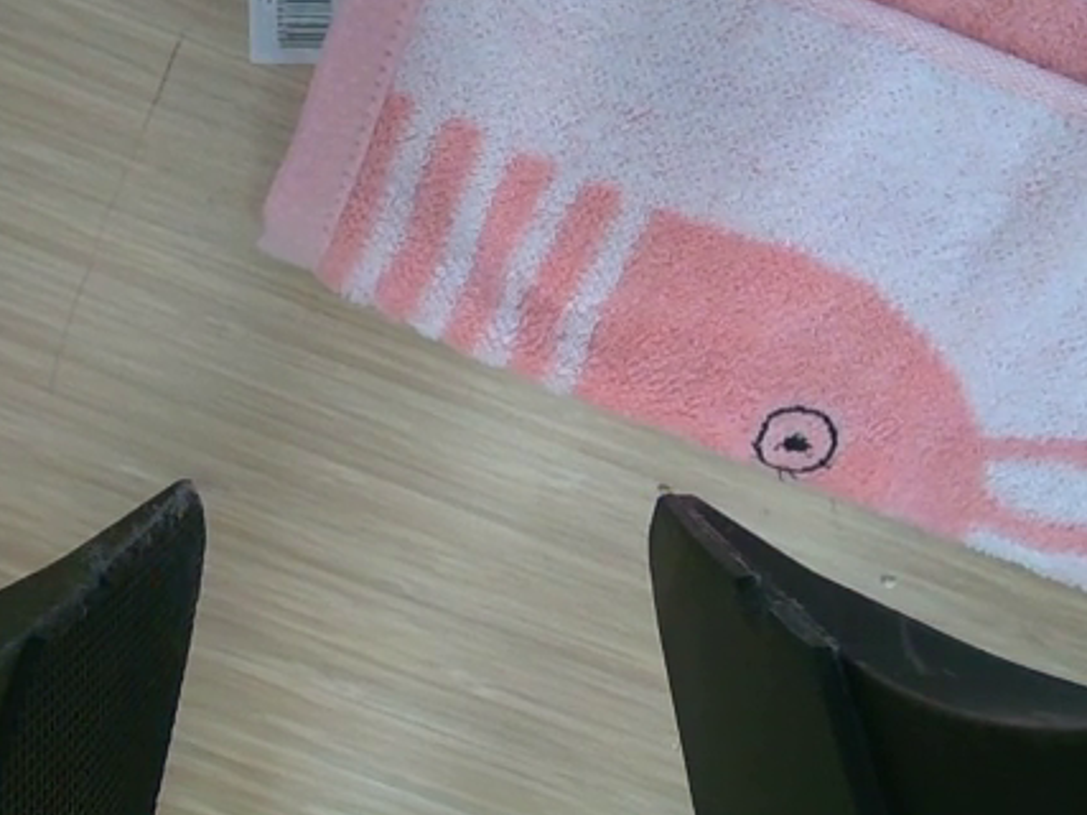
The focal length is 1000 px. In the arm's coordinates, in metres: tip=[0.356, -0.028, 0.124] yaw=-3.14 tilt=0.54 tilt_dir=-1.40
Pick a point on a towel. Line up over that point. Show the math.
Towel: pixel (752, 148)
Where the gripper would land: (479, 321)
Error right in the image ≈ 0.062 m
Error up in the image ≈ 0.044 m
Image right, in the arm's axes = (cos(yaw), sin(yaw)) = (cos(-3.14), sin(-3.14)) = (-1.000, -0.002)
Image up, in the arm's axes = (-sin(yaw), cos(yaw)) = (0.002, -1.000)
Move = error right * image right + error up * image up = 0.062 * (-1.000, -0.002) + 0.044 * (0.002, -1.000) = (-0.062, -0.044) m
Goal = tip + move = (0.356, -0.028) + (-0.062, -0.044) = (0.294, -0.072) m
Distance to move = sqrt((-0.062)^2 + (-0.044)^2) = 0.076 m
Already lined up (within 0.02 m)? 0.076 >= 0.02, so no
